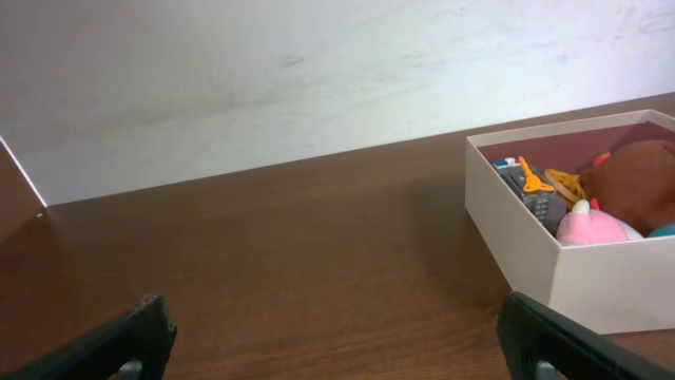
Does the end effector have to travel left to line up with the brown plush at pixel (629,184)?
no
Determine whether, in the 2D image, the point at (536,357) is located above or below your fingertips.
below
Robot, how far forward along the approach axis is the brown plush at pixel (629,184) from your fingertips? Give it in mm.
201 millimetres
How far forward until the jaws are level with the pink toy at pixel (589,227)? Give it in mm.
168 millimetres
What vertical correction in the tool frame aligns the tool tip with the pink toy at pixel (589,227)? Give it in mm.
down: 78 millimetres
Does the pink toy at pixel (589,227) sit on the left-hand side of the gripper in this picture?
no
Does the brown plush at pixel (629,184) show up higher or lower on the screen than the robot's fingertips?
higher
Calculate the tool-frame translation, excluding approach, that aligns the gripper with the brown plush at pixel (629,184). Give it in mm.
right: 257 millimetres, down: 54 millimetres
